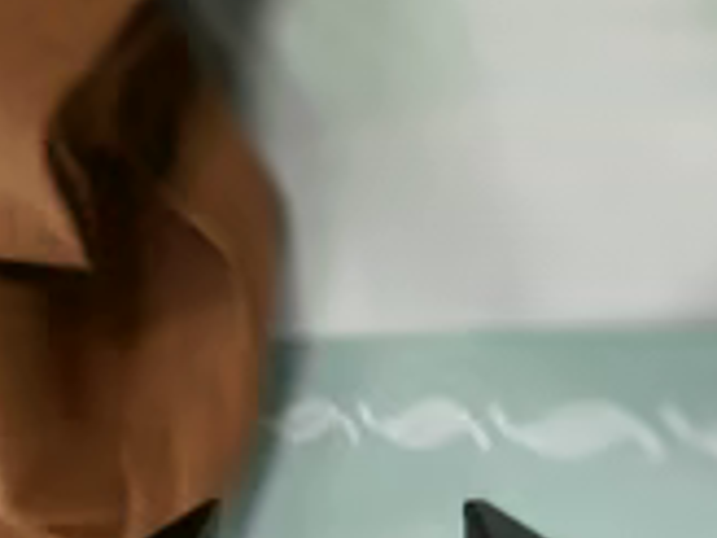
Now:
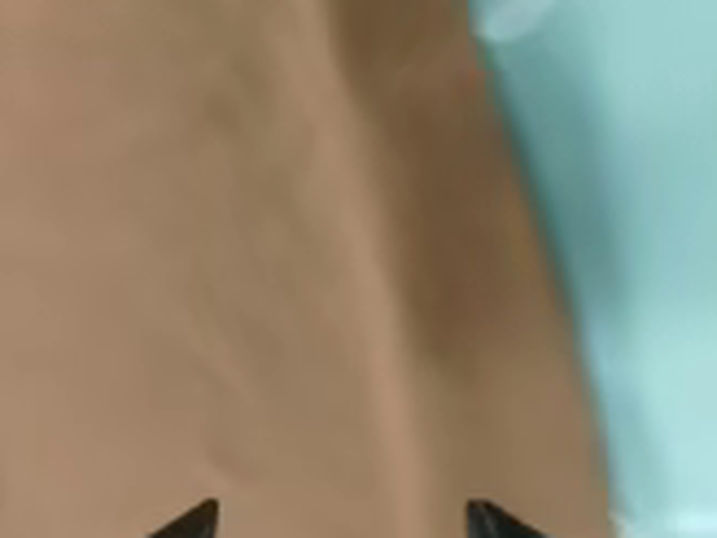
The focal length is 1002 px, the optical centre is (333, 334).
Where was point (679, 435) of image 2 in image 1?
out of view
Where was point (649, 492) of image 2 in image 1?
out of view
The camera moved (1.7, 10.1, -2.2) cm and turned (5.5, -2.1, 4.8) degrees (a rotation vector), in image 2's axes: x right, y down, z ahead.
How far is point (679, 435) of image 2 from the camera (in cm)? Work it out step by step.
In image 1: out of view, so can't triangulate
Depth by eye ≈ 20.9 cm
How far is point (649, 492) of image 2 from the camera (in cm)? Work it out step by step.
In image 1: out of view, so can't triangulate
Depth by eye ≈ 21.8 cm
